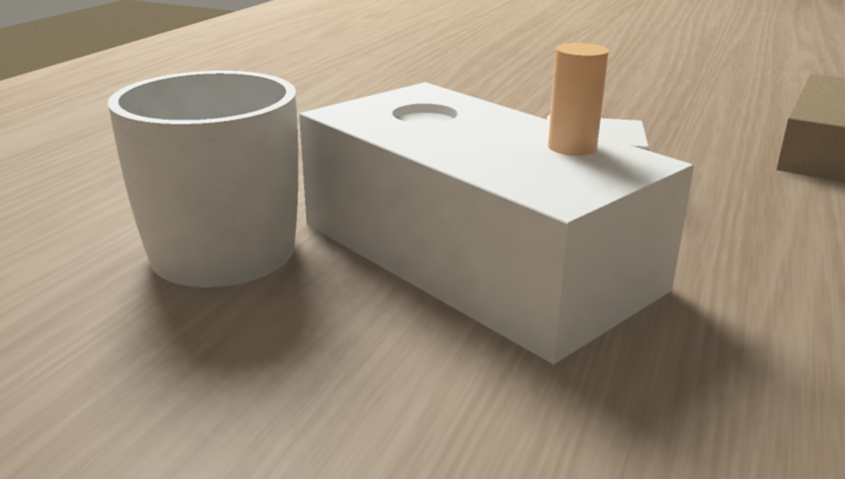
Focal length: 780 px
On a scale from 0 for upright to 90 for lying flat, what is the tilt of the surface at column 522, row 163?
90°

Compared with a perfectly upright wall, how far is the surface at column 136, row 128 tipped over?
0°

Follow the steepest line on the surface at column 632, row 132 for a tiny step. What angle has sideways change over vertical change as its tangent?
90°

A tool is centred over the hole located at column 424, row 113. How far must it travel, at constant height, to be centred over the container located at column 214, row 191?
10 centimetres

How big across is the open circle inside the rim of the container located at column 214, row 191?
7 centimetres

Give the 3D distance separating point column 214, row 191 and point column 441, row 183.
9 centimetres

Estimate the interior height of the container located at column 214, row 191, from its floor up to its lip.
7 centimetres

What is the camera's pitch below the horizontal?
27°

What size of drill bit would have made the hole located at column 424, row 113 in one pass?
3 centimetres

